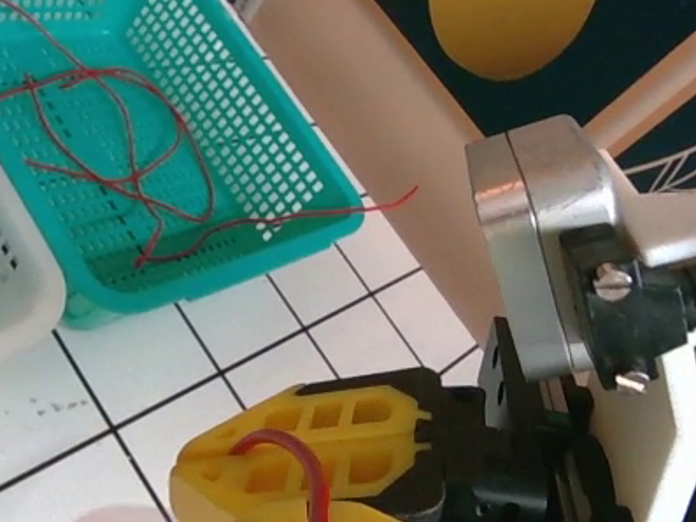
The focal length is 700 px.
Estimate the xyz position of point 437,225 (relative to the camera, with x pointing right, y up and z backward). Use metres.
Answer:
(0.102, 0.041, -0.810)

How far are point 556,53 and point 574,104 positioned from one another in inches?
2.02

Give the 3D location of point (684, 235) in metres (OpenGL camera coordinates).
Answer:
(0.053, 0.004, -0.112)

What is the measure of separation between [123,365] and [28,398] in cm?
7.1

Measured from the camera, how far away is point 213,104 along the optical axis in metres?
0.619

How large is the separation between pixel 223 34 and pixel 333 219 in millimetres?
198

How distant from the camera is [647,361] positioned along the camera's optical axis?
0.119 meters

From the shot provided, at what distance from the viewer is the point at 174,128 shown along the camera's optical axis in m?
0.635

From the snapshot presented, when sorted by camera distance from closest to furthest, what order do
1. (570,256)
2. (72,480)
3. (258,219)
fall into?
(570,256), (72,480), (258,219)

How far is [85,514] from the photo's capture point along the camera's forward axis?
0.412 m

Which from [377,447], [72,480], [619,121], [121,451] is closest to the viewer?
[377,447]

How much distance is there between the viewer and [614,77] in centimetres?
66.0

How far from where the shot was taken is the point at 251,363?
54.9 centimetres

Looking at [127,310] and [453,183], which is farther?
[453,183]

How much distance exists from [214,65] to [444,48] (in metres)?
0.264

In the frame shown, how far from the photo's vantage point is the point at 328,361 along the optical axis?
598 millimetres

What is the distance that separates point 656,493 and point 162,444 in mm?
393

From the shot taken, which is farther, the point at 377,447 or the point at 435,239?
the point at 435,239

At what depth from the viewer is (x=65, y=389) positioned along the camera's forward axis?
0.448 m

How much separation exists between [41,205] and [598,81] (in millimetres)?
514

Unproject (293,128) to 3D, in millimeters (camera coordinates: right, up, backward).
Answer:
(-46, 110, -582)

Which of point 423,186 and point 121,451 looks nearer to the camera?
point 121,451

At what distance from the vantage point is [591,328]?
118 millimetres
